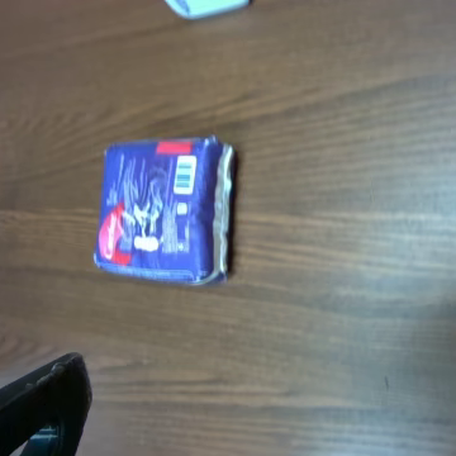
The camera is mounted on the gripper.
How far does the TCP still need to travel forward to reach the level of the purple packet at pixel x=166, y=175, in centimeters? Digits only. 28.5
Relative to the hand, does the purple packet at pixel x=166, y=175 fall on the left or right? left
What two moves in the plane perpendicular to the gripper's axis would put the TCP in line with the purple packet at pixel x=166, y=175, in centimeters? left: 10.9 / down: 4.2
